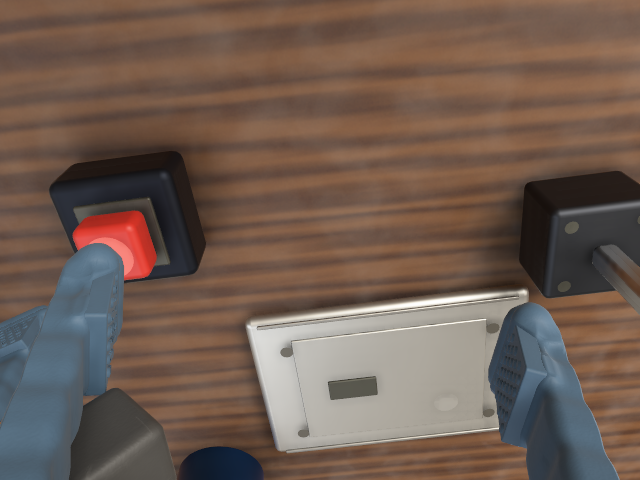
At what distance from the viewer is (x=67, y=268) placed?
5.89 inches

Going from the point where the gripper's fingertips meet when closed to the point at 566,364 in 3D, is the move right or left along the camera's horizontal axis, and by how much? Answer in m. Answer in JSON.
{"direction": "right", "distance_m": 0.073}

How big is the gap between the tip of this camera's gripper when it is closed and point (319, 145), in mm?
245

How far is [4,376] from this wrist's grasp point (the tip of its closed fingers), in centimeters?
16.1

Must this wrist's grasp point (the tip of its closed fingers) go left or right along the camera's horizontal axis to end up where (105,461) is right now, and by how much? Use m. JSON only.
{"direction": "left", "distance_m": 0.048}

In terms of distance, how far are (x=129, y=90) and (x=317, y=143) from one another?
0.14 metres

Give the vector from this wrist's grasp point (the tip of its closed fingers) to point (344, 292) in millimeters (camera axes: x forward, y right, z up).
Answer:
(293, 24, -22)

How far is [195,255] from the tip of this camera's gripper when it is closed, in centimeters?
23.9

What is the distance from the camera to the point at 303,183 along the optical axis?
41.4 centimetres

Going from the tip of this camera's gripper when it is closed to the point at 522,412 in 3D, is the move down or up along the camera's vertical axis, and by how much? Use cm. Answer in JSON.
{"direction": "down", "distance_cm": 2.2}

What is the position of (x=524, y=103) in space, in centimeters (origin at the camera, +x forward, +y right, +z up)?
(38.8, 15.5, 10.3)

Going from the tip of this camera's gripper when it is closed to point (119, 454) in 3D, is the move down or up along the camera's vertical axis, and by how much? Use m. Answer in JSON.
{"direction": "down", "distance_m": 0.025}

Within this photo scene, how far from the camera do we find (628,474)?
607 millimetres

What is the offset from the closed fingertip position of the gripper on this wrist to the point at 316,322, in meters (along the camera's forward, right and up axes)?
(0.286, -0.001, -0.049)

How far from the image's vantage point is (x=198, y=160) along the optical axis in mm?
402

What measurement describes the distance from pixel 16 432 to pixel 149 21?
325 millimetres

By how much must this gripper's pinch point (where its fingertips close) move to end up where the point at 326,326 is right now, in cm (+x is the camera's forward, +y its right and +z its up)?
(29.2, 0.8, -5.3)

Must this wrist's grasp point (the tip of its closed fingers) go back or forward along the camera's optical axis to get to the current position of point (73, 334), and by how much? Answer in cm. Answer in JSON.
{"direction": "back", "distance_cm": 5.0}

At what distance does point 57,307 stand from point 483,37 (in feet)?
1.10

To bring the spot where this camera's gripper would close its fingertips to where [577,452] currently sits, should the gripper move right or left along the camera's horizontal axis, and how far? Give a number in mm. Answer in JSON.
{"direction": "right", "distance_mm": 58}
